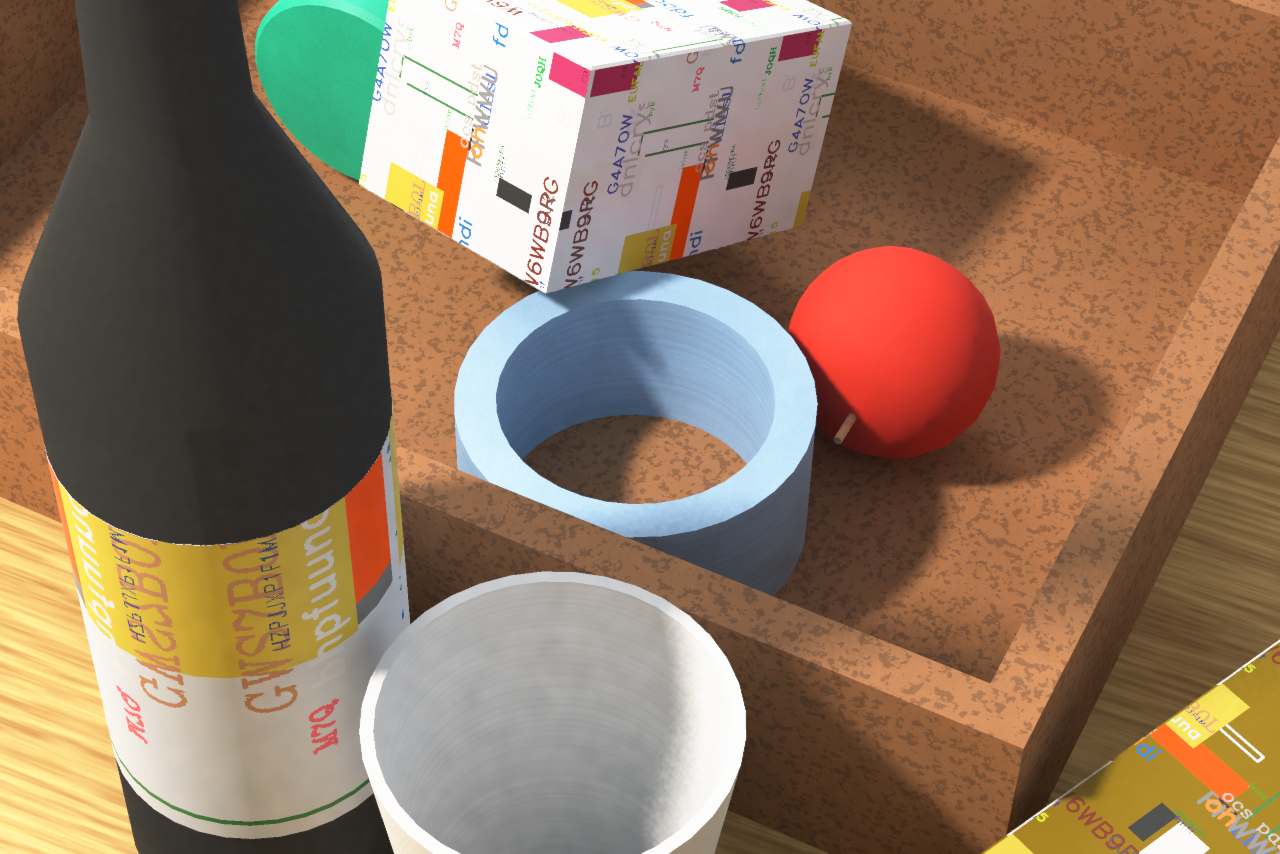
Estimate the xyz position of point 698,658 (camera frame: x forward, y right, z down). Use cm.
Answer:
(61.0, 1.3, 5.3)

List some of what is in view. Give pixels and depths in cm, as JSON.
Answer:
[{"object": "box", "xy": [601, 126], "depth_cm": 72.2}]

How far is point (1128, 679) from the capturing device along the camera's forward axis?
28.71 inches

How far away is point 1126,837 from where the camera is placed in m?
0.631

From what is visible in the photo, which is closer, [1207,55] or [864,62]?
[1207,55]

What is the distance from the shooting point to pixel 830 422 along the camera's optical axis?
75.6cm

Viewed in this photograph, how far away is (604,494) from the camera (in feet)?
2.518

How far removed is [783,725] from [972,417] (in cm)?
13.4

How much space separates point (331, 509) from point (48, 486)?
0.206 meters

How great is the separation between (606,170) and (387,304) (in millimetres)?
114

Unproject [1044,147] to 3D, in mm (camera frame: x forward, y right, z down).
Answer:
(870, 131, -91)

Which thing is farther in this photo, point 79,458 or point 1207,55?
point 1207,55

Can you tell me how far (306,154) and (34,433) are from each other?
0.167 metres

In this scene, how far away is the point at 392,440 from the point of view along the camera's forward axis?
59.1 cm

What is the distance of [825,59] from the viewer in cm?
78.7

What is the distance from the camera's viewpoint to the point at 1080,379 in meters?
0.801

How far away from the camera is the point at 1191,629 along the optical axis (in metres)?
0.741

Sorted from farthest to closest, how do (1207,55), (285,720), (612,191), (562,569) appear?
(1207,55)
(612,191)
(562,569)
(285,720)
